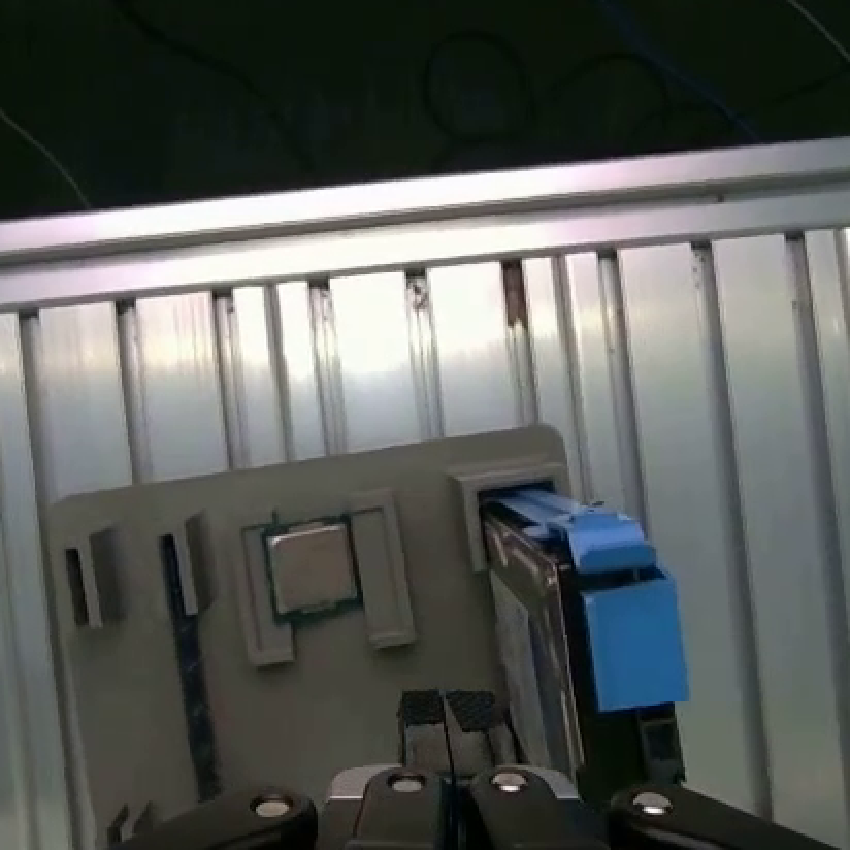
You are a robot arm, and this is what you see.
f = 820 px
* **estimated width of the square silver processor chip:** 3 centimetres
